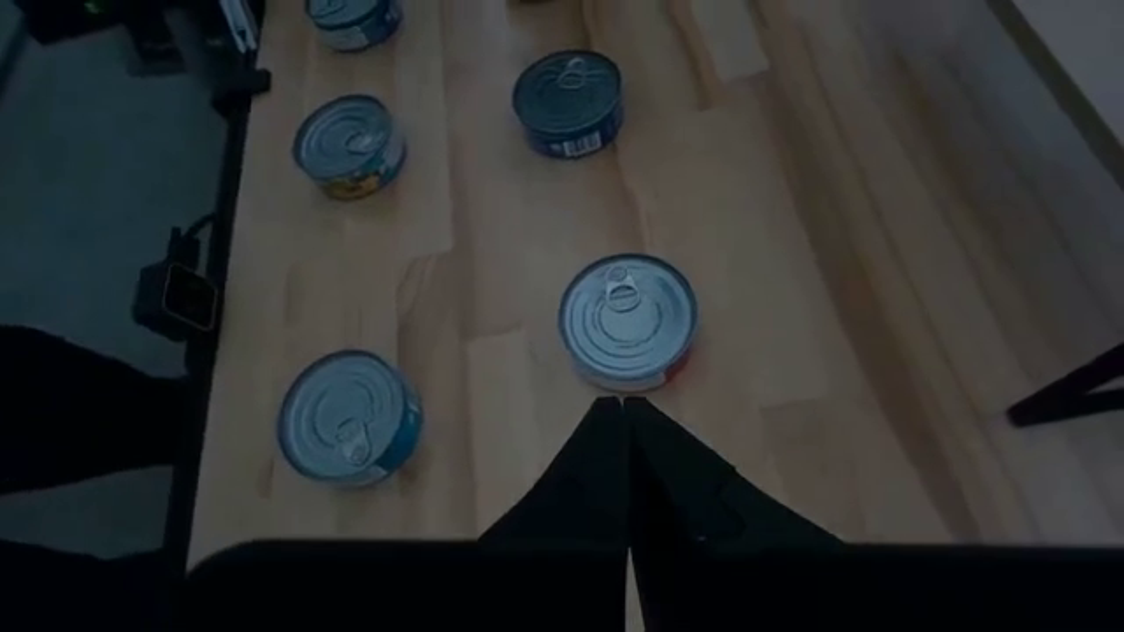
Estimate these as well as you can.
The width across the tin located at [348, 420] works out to 8.4 cm.
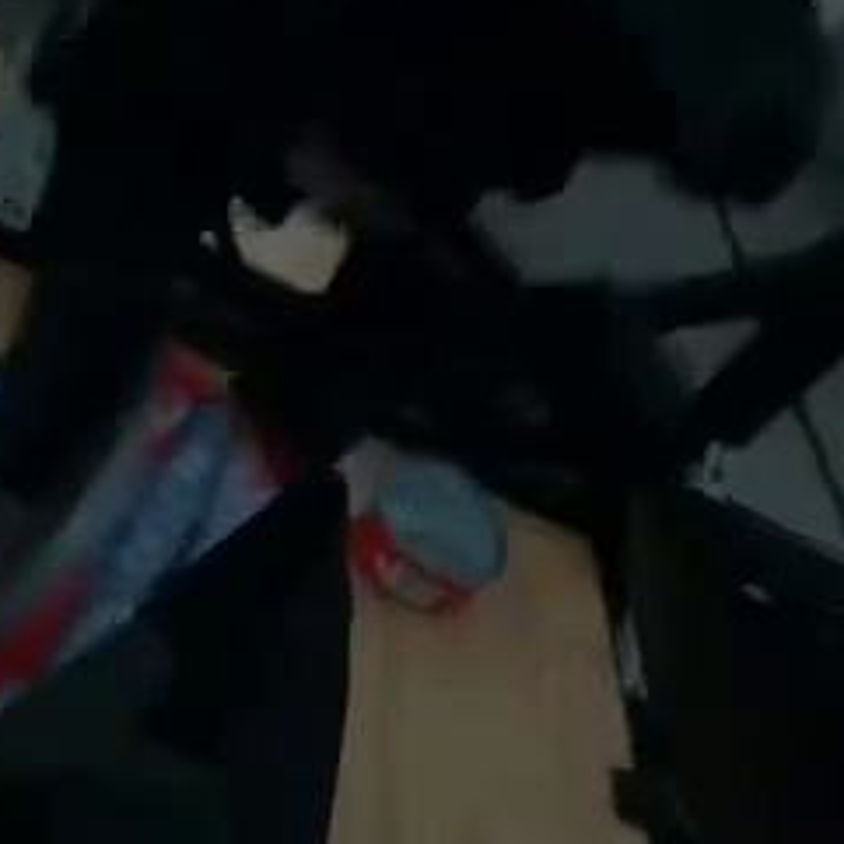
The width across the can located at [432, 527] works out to 7.3 cm.
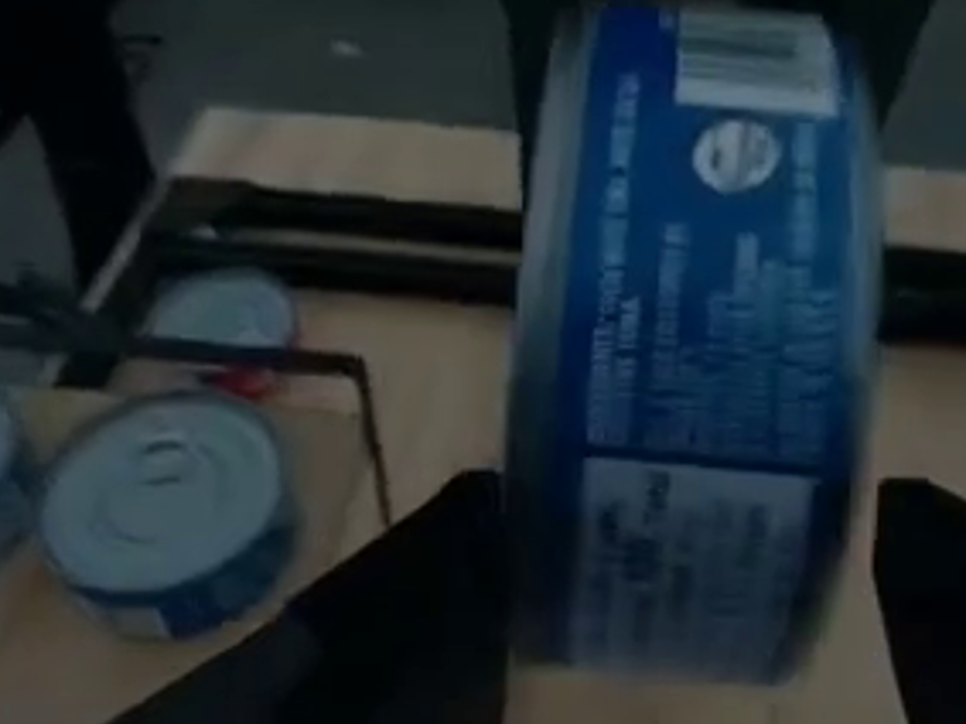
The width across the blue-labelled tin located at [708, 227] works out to 3.4 cm.
